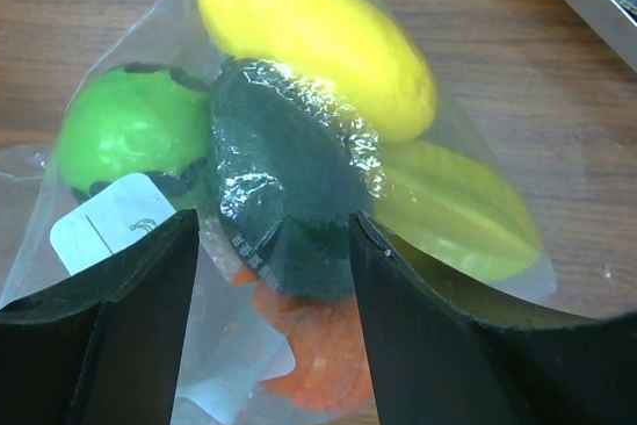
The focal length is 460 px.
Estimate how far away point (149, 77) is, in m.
0.19
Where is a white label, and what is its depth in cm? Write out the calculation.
Location: (117, 217)
Edges: (59, 256), (158, 189)
Span in pixels = sqrt((158 - 59)^2 + (256 - 189)^2) = 120 px
Physical span: about 3.8 cm
Distance = focal length * physical span / span in pixels = 460 * 3.8 / 120 = 14.6 cm
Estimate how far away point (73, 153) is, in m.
0.18
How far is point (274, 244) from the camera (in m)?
0.16
